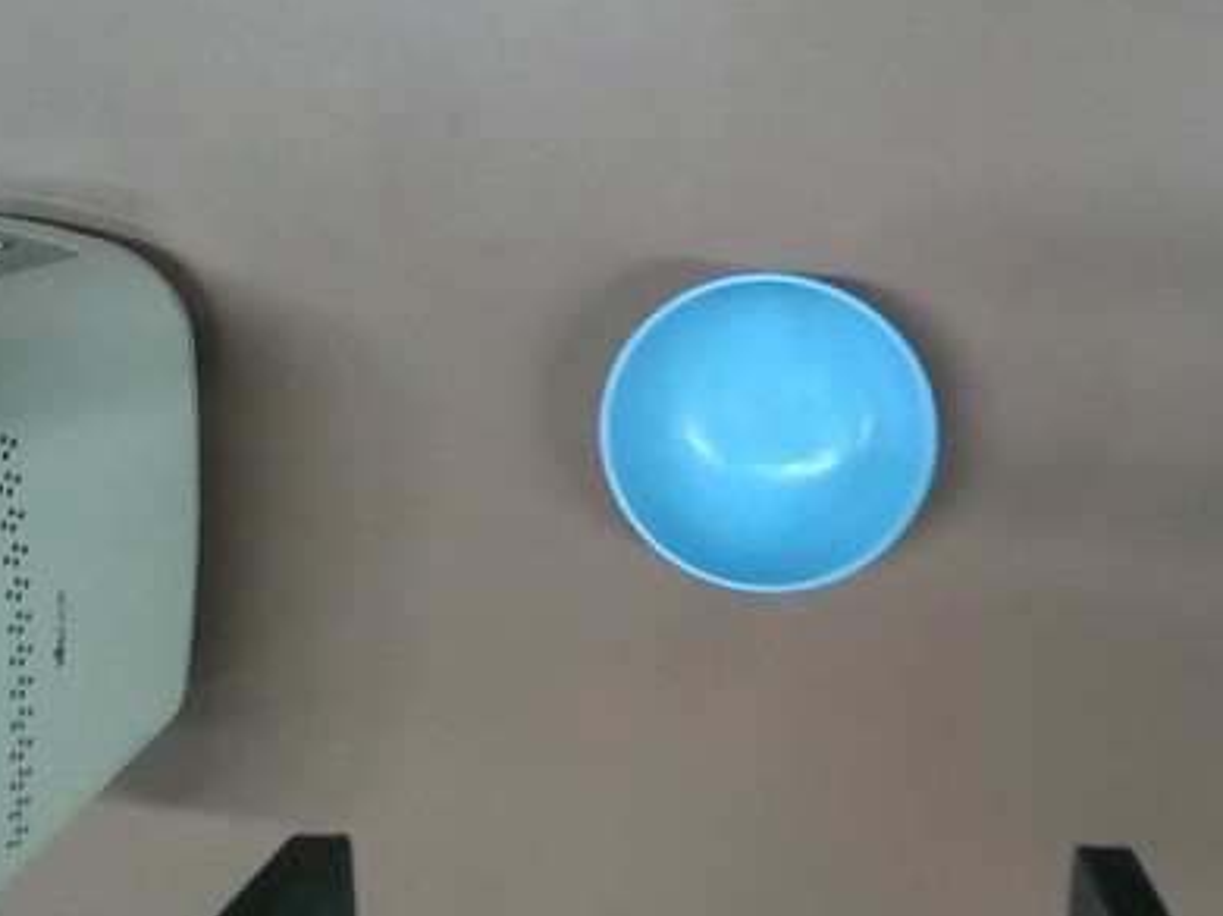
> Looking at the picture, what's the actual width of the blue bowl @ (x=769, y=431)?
That'd be about 13.8 cm.
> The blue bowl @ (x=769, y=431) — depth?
Its depth is about 54.1 cm.
